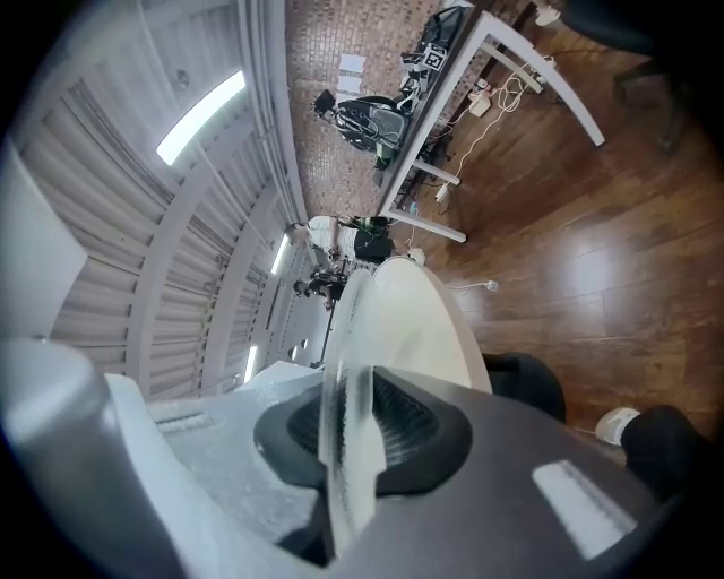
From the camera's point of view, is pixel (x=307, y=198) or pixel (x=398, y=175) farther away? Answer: pixel (x=307, y=198)
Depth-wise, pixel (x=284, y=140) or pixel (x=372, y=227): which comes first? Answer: pixel (x=372, y=227)
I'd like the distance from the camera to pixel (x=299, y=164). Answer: 258 centimetres
